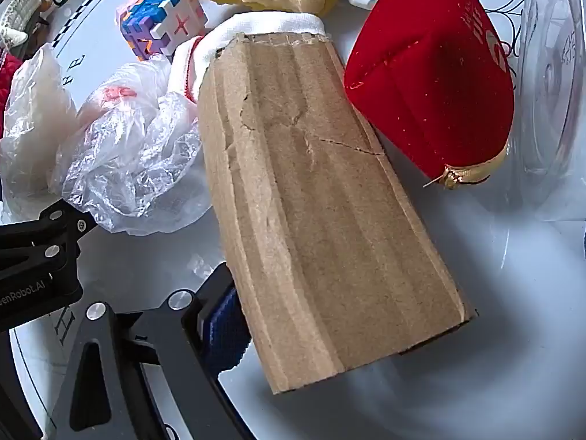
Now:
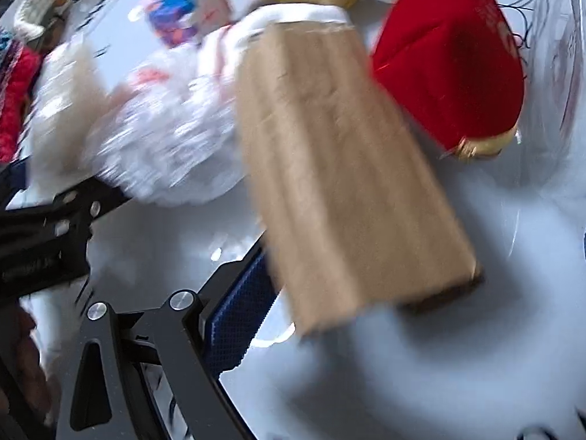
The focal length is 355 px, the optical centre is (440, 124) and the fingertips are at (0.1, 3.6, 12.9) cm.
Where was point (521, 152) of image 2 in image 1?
[511, 169]
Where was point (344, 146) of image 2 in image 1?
[316, 178]
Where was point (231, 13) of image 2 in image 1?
[205, 21]
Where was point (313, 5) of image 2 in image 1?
[287, 13]
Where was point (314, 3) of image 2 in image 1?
[288, 11]
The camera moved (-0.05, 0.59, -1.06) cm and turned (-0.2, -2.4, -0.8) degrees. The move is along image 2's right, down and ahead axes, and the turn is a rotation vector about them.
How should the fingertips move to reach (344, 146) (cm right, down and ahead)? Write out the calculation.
Same point in image 1: (316, 178)
Lens distortion: small
Without the rotation = (316, 178) rotated by (0.2, 2.4, 0.8) degrees = (332, 174)
Disparity in y = 174 − 146 = 28 px
Pixels from centre = 174 − 124 = 50 px
Depth = (focal length × move down − pixels from centre × move ahead) / disparity = (355 × 0.59 − 50 × (-1.06)) / 28 = (209.45 − (-53)) / 28 = 262.45 / 28 = 9.4 cm
Right of the camera = (x − centre x) × depth / focal length = (344 − 440) × 9.4 / 355 = -2.5 cm
Down from the camera = (y − centre y) × depth / focal length = (146 − 124) × 9.4 / 355 = 0.6 cm
From the fingertips = (right, down, depth) − fingertips = (-2.5, 0.6, 9.4) − (0.1, 3.6, 12.9) = (-2.6, -3.0, -3.5) cm
Is that point where the fingertips would close? no
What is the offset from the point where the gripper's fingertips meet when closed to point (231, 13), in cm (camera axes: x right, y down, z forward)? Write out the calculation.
Same point in image 1: (205, 21)
Lens distortion: too large to triangulate
Depth by eye ≈ 18.9 cm
Right of the camera ≈ -13.2 cm
Down from the camera ≈ -7.0 cm
From the fingertips = (right, down, depth) − fingertips = (-13.2, -7.0, 18.9) − (0.1, 3.6, 12.9) = (-13.3, -10.6, 6.0) cm
Is that point where the fingertips would close? no
